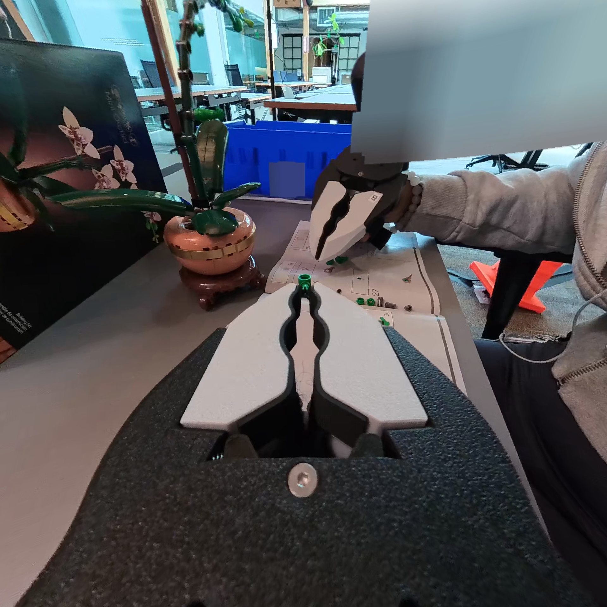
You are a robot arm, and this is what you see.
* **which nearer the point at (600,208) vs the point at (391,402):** The point at (391,402)
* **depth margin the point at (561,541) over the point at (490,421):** 4 centimeters
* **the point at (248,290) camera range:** 27 centimeters
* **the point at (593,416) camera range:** 22 centimeters
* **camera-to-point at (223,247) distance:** 21 centimeters
